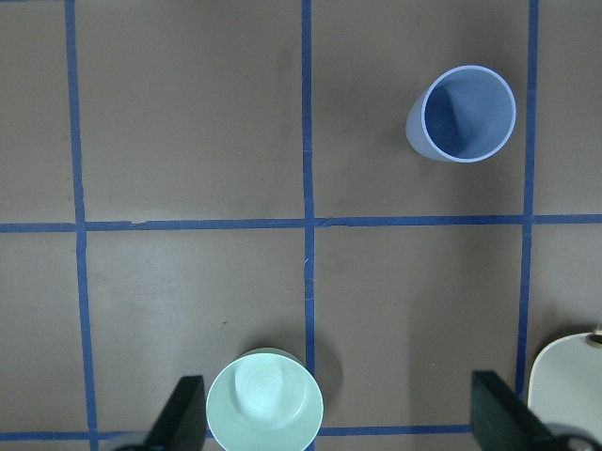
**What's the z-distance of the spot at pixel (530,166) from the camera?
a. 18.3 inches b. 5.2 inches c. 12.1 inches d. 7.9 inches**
a. 18.3 inches

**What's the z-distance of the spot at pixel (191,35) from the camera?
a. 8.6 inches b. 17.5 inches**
b. 17.5 inches

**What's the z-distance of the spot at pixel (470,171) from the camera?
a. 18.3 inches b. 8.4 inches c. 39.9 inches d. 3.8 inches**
a. 18.3 inches

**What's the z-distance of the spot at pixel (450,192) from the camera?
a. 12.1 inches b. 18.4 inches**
b. 18.4 inches

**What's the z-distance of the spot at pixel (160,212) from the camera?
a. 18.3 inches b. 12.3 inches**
a. 18.3 inches

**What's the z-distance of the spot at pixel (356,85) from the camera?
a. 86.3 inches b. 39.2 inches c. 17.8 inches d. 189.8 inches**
c. 17.8 inches

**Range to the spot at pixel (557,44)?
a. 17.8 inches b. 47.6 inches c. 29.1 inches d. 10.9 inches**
a. 17.8 inches

